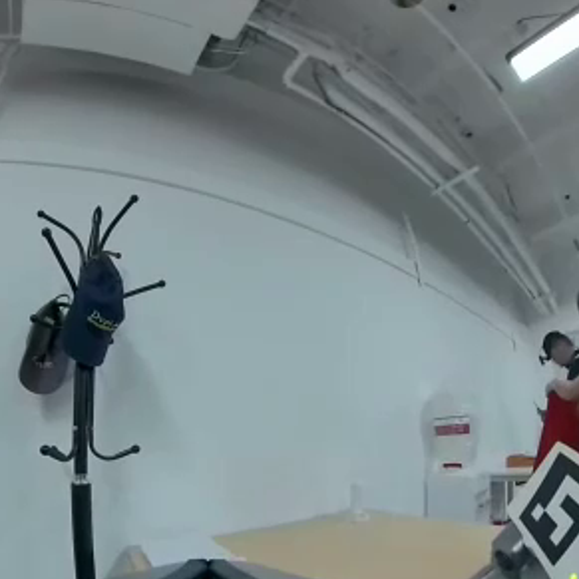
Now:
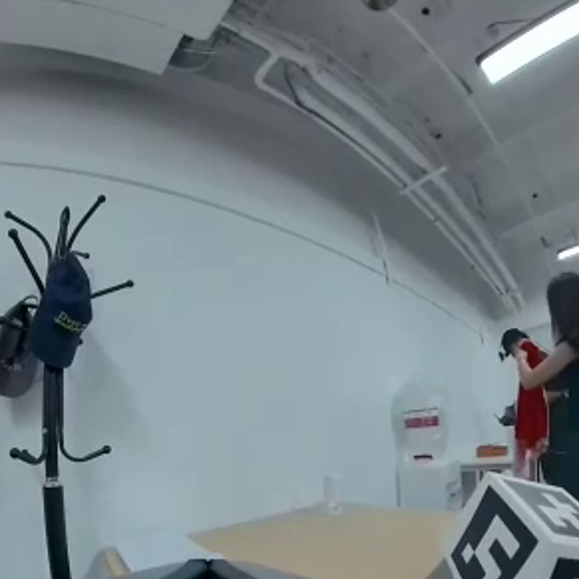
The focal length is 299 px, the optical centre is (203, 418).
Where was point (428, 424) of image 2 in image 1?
[459, 432]
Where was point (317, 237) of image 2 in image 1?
[348, 238]
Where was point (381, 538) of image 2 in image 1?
[408, 548]
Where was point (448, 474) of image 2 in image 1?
[477, 484]
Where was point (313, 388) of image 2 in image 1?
[343, 392]
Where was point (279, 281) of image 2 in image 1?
[310, 283]
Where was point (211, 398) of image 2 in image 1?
[240, 400]
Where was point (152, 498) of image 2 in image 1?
[178, 498]
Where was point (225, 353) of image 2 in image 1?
[255, 354]
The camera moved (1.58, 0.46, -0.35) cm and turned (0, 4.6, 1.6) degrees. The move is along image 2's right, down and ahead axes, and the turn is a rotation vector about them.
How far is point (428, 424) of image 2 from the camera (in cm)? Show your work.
Same point in image 1: (459, 432)
Lens distortion: too large to triangulate
Depth by eye ≈ 141.0 cm
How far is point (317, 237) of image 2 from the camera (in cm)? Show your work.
Same point in image 1: (348, 238)
Lens distortion: too large to triangulate
Depth by eye ≈ 149.6 cm
